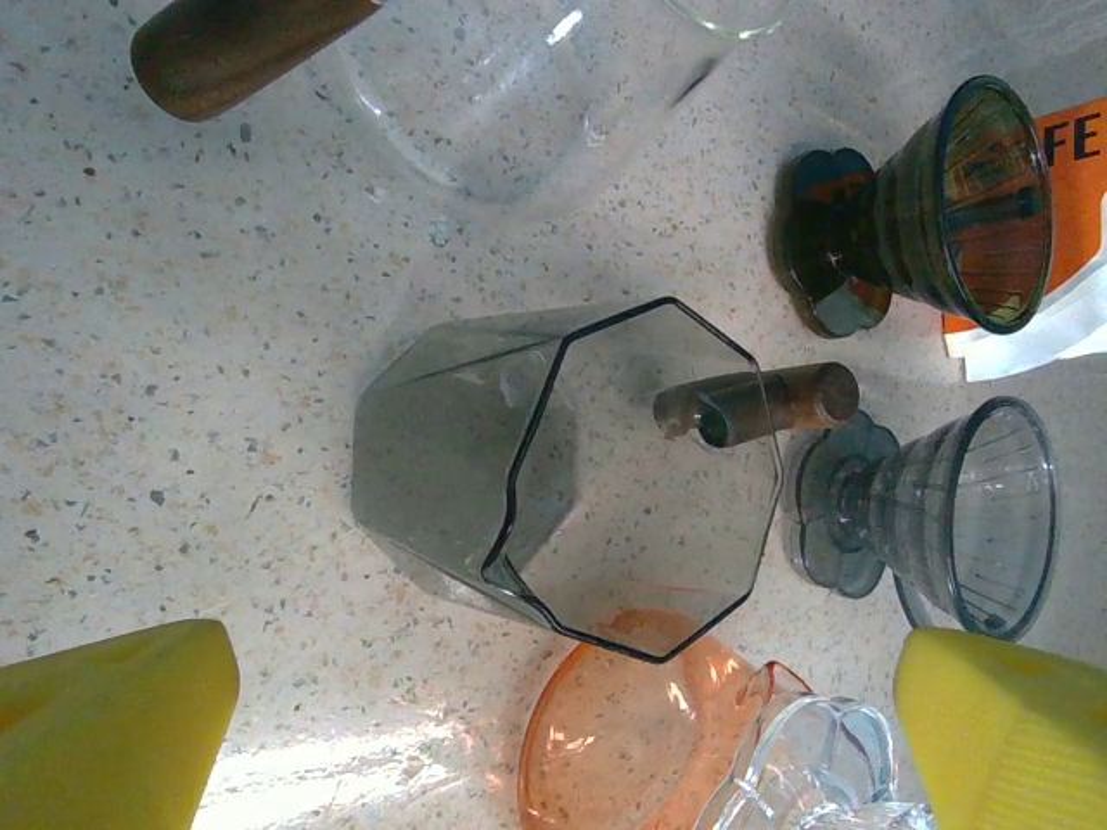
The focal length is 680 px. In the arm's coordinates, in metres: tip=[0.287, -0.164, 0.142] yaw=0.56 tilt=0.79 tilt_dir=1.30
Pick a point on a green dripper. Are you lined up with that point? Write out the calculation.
Green dripper: at (969, 208)
Spot straight below the gripper: (302, 537)
Error right in the picture ≈ 0.291 m
Error up in the picture ≈ 0.139 m
Picture right, in the arm's axes = (cos(yaw), sin(yaw)) = (cos(0.56), sin(0.56)) = (0.847, 0.531)
Picture up, in the arm's axes = (-sin(yaw), cos(yaw)) = (-0.531, 0.847)
Move = error right × picture right + error up × picture up = 0.291 × (0.847, 0.531) + 0.139 × (-0.531, 0.847) = (0.173, 0.272) m
Goal = tip + move = (0.287, -0.164) + (0.173, 0.272) = (0.460, 0.108) m
Distance to move = √(0.173² + 0.272²) = 0.322 m
Lined up (within 0.02 m)? 0.322 ≥ 0.02, so no
